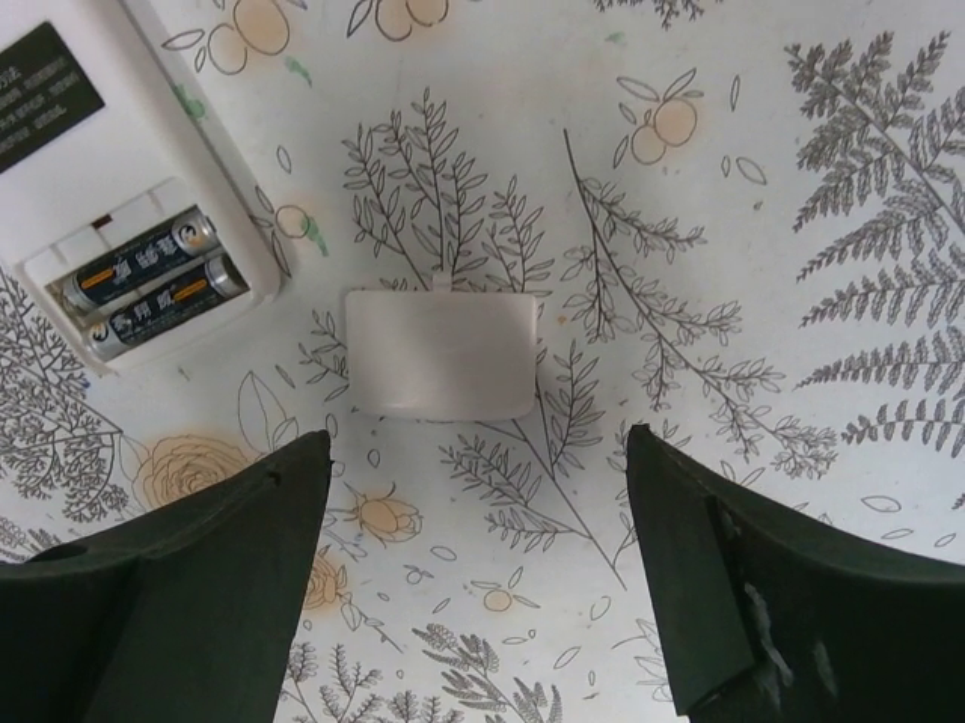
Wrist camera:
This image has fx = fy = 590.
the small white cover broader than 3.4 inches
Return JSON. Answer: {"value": false}
